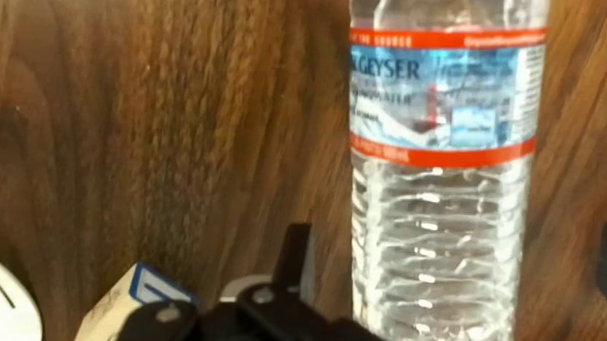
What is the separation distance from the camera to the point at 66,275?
0.689 feet

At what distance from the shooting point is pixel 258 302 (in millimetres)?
114

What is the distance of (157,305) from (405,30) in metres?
0.094

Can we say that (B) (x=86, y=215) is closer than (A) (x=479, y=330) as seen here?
No

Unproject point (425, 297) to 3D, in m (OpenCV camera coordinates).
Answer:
(0.039, 0.040, 0.165)

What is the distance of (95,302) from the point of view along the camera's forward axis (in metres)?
0.215

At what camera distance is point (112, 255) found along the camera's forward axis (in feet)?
0.692

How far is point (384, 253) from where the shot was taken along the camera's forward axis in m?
0.167

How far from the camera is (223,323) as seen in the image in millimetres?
116

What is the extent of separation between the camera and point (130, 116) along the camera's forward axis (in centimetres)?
19.6

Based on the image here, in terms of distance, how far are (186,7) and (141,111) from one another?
40mm

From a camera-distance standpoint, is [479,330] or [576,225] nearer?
[479,330]

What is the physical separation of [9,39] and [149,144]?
53 mm

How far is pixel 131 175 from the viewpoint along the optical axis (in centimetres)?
20.3

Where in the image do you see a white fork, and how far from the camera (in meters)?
(1, 337), 0.207 meters

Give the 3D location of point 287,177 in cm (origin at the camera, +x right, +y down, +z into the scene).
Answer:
(-0.6, 0.3, 21.4)

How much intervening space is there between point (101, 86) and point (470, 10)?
0.412 feet

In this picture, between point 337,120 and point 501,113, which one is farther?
point 337,120
